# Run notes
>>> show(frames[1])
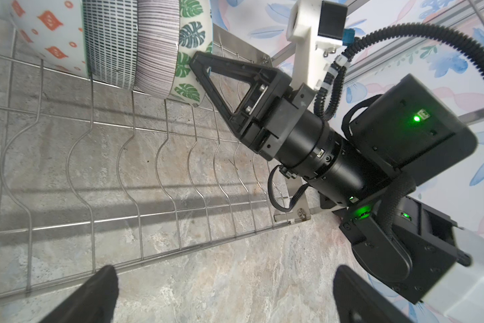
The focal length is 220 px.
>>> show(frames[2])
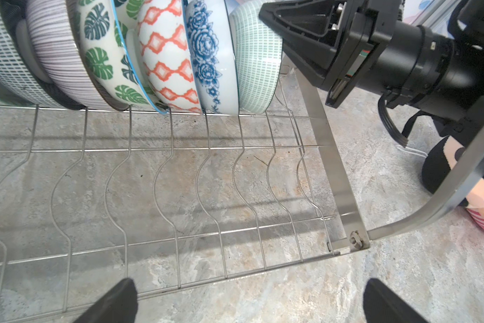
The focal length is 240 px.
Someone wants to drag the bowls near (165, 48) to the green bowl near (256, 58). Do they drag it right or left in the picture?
right
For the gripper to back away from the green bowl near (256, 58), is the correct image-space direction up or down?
down
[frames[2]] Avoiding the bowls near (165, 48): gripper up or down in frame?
down
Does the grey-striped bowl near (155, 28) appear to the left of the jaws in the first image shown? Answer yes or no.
yes
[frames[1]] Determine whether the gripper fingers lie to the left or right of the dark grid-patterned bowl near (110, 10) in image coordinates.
right
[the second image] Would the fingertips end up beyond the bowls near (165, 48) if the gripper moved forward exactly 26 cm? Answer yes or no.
yes
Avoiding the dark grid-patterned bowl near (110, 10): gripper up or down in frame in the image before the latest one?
down
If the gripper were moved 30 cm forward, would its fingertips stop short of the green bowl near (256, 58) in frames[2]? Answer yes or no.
no
